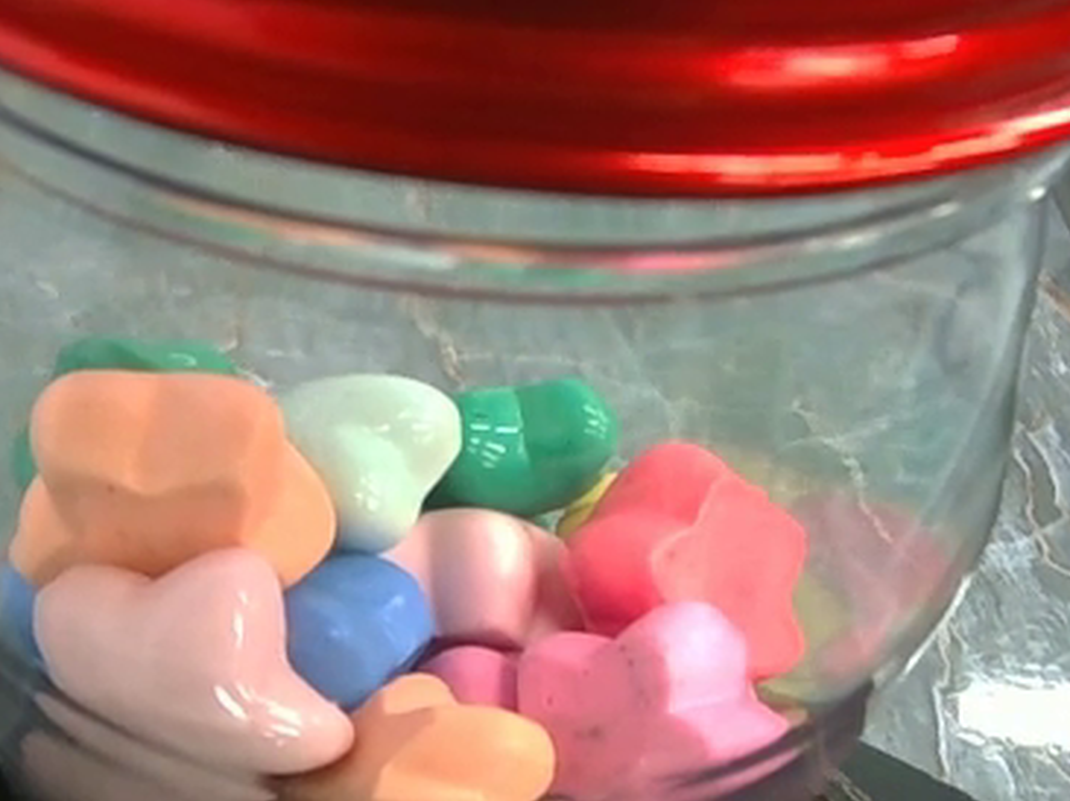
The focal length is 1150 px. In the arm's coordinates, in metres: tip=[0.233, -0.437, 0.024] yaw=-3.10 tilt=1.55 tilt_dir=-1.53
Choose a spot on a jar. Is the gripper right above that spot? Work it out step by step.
Jar: at (437, 469)
Going straight down, the gripper lands at: (386, 725)
Offset right in the picture ≈ -0.005 m (measured parallel to the ground, though from here the point appears right of the landing spot)
Offset up in the picture ≈ -0.018 m (measured parallel to the ground, though from here the point appears above the landing spot)
Picture right, in the arm's axes = (cos(yaw), sin(yaw)) = (cos(-3.10), sin(-3.10)) = (-0.999, -0.042)
Picture up, in the arm's axes = (-sin(yaw), cos(yaw)) = (0.042, -0.999)
Move = offset right × picture right + offset up × picture up = -0.005 × (-0.999, -0.042) + (-0.018) × (0.042, -0.999) = (0.004, 0.018) m
Goal = tip + move = (0.233, -0.437) + (0.004, 0.018) = (0.237, -0.419) m
Length of the move = √(0.004² + 0.018²) = 0.018 m
Lined up (within 0.02 m)? 0.018 < 0.02, so yes
